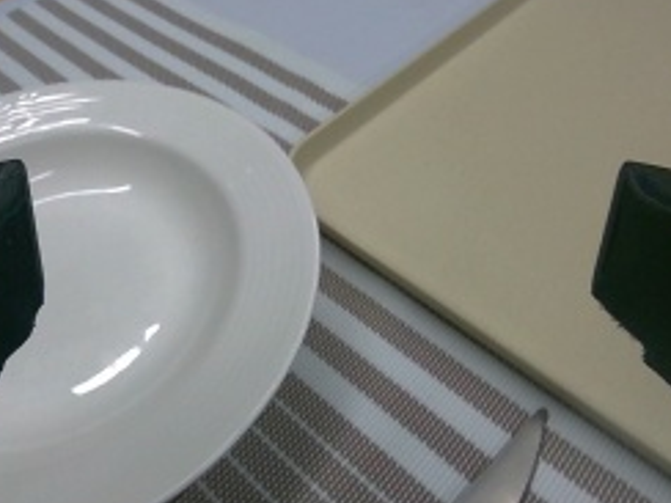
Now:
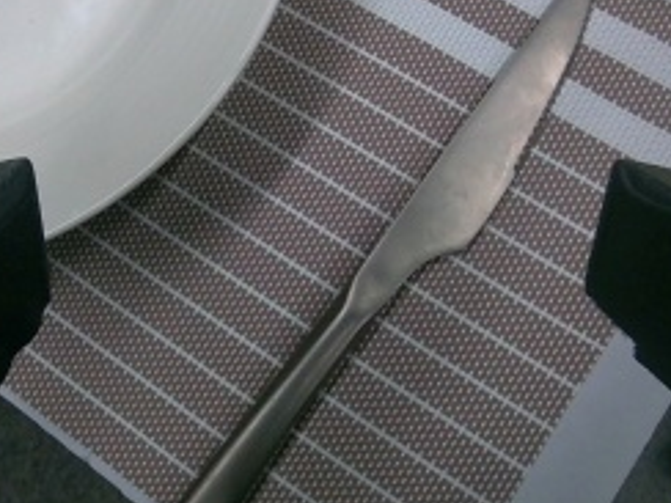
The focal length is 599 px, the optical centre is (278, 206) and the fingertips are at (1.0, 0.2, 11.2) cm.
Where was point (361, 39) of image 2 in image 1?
[337, 443]
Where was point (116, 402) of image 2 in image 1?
out of view
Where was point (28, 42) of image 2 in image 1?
[62, 381]
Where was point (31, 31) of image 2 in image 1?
[67, 373]
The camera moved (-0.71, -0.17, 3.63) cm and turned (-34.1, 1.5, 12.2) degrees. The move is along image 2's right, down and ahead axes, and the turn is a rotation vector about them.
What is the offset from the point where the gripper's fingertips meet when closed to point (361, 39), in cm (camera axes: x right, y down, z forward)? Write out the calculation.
In image 1: (337, 443)
Lens distortion: small
With the camera's turn undone = (337, 443) rotated by (34.1, -1.5, -12.2) degrees = (327, 60)
Parallax in x = 327 − 361 = -34 px
Pixels from centre = 327 − 278 = 49 px
Depth = (focal length × move right − pixels from centre × move ahead) / parallax = (599 × (-0.71) − 49 × 3.63) / (-34) = (-425.29 − 177.87) / (-34) = -603.16 / (-34) = 17.7 cm
Right of the camera = (x − centre x) × depth / focal length = (361 − 278) × 17.7 / 599 = 2.5 cm
Down from the camera = (y − centre y) × depth / focal length = (39 − 206) × 17.7 / 599 = -4.9 cm
From the fingertips = (right, down, depth) − fingertips = (2.5, -4.9, 17.7) − (1.0, 0.2, 11.2) = (1.5, -5.1, 6.5) cm
Would the fingertips close on that exact spot? no
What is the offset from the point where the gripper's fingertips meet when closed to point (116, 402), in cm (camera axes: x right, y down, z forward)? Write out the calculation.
In image 1: out of view, so can't triangulate
Estimated depth ≈ 17.6 cm
Right of the camera = (x − centre x) × depth / focal length = (116 − 278) × 17.6 / 599 = -4.8 cm
Down from the camera = (y − centre y) × depth / focal length = (402 − 206) × 17.6 / 599 = 5.8 cm
From the fingertips = (right, down, depth) − fingertips = (-4.8, 5.8, 17.6) − (1.0, 0.2, 11.2) = (-5.8, 5.6, 6.4) cm
Would the fingertips close on that exact spot? no
